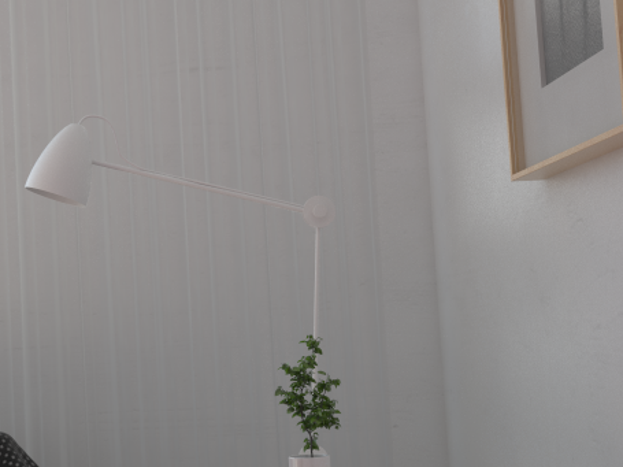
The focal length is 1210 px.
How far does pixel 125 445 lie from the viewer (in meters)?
2.34

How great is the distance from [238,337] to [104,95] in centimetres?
55

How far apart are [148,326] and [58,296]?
7.4 inches

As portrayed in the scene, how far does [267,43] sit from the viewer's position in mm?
2432

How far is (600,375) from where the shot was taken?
1.68 m

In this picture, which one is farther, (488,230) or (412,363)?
(412,363)

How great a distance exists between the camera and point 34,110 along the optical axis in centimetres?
235

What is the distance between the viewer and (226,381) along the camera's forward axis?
239 centimetres

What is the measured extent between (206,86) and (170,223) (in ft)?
0.95

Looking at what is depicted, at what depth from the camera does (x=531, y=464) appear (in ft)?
6.48

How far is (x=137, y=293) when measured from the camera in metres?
2.37

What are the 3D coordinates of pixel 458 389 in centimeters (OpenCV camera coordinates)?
(28, 30, 240)

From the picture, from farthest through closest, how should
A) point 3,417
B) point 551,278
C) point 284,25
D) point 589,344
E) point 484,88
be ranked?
point 284,25, point 3,417, point 484,88, point 551,278, point 589,344

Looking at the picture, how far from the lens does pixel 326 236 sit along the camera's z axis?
7.98ft

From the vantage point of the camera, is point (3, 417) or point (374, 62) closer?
point (3, 417)

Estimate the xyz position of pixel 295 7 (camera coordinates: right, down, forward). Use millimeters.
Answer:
(-34, -454, 2452)

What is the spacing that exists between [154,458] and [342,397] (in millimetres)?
387

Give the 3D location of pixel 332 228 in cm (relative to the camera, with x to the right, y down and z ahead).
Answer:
(4, -1, 242)

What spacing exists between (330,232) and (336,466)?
0.46 meters

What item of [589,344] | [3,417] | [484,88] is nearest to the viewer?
[589,344]

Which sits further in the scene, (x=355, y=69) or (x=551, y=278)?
(x=355, y=69)

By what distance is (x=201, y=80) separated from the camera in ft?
7.96

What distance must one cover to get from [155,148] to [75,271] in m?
0.29
